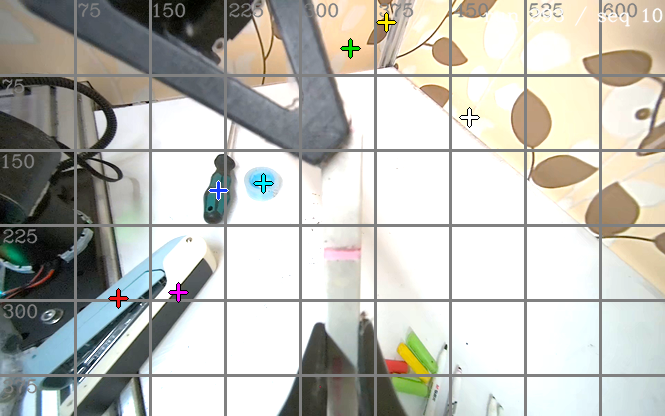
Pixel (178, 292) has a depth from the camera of 0.232 m.
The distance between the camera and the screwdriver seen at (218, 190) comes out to 0.310 m.
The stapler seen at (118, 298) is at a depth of 0.218 m.
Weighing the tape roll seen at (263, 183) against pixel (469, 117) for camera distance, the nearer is the tape roll seen at (263, 183).
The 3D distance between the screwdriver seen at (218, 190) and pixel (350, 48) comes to 0.567 m.
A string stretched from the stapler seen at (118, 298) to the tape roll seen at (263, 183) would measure 0.208 m.
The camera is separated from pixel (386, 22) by 0.674 m.
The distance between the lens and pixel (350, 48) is 0.667 m.
